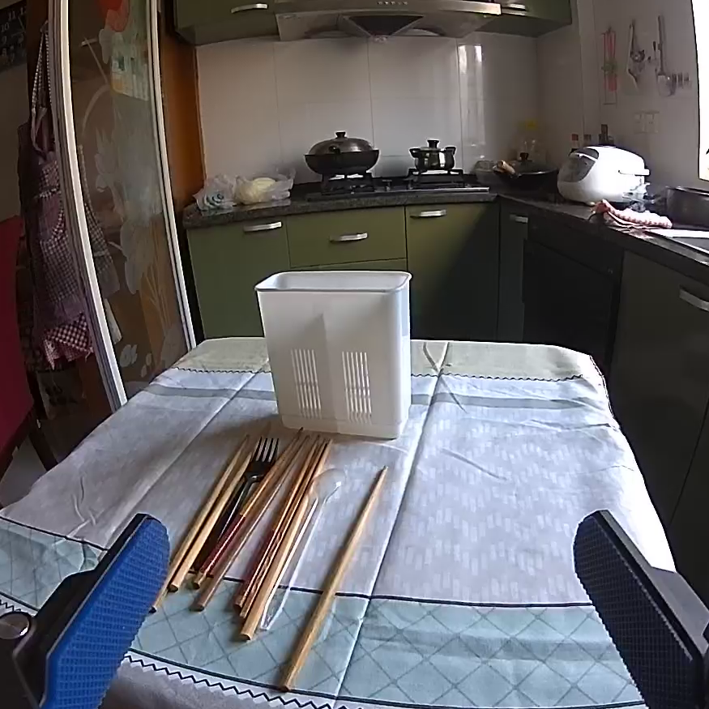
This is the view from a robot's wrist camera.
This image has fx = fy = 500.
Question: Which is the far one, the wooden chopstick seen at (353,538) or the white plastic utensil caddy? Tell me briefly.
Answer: I'd go with the white plastic utensil caddy.

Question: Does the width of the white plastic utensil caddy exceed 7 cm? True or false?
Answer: true

